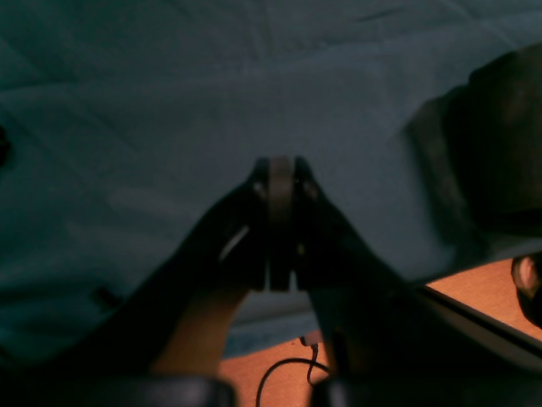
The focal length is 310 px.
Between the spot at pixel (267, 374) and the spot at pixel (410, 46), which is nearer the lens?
The spot at pixel (410, 46).
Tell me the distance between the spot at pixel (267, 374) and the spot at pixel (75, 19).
1.028m.
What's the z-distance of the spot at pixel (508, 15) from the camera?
0.209m.
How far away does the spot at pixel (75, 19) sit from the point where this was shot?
0.197m.
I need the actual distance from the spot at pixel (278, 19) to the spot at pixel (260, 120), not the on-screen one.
0.067m.
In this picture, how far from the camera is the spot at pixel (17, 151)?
0.196m.
